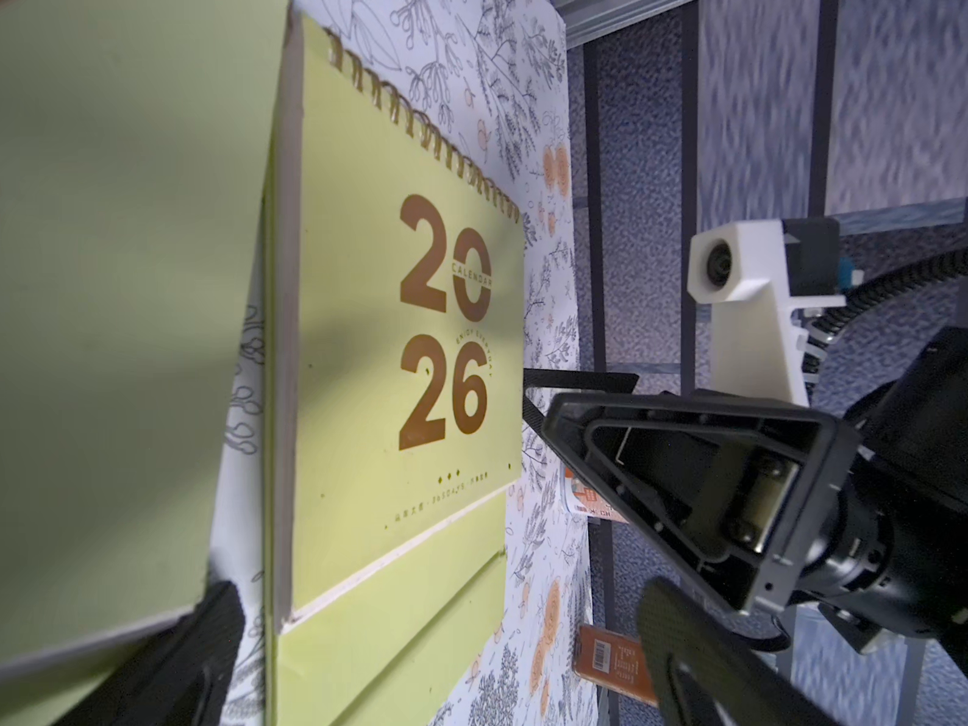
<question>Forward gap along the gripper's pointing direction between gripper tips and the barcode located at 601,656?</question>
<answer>Around 165 millimeters.</answer>
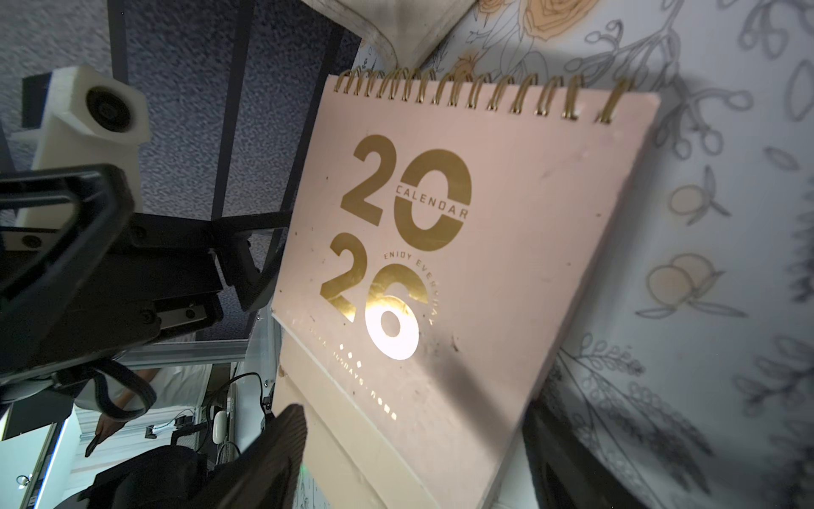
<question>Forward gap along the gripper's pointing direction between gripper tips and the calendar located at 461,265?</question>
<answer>Around 30 millimeters.</answer>
